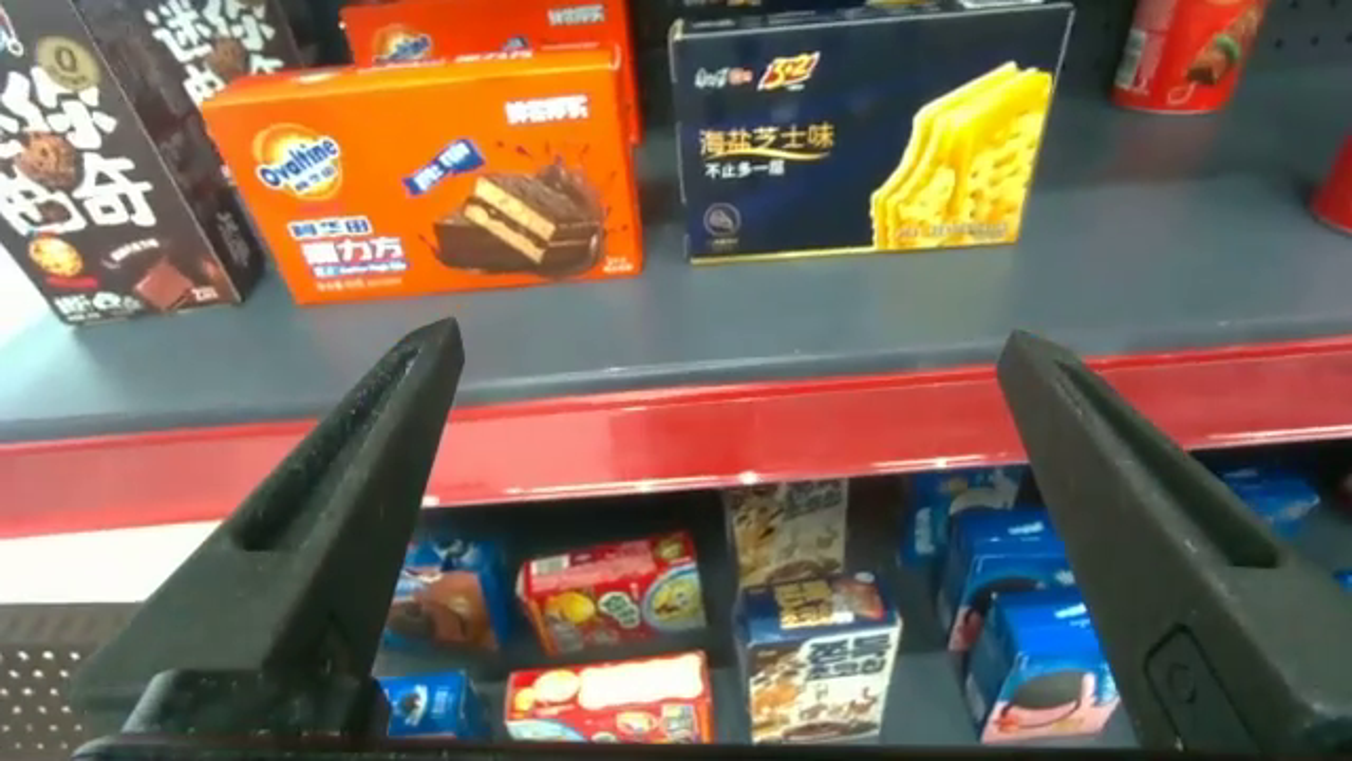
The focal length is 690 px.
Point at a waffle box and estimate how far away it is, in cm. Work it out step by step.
Pixel: (860, 113)
Endpoints: (679, 144), (1043, 117)
Size in the image = √((1043 − 679)² + (144 − 117)²) = 365 px
True size ≈ 16.0 cm
Depth = focal length × true size / size in the image = 690 × 16.0 / 365 = 30.2 cm
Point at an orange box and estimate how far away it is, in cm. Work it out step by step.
Pixel: (434, 176)
Endpoints: (240, 194), (630, 158)
Size in the image = √((630 − 240)² + (194 − 158)²) = 392 px
True size ≈ 17.4 cm
Depth = focal length × true size / size in the image = 690 × 17.4 / 392 = 30.6 cm
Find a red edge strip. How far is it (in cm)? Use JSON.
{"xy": [664, 440], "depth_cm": 27.8}
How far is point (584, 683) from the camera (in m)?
0.530
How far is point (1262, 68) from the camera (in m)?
0.504
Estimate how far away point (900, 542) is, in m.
0.653
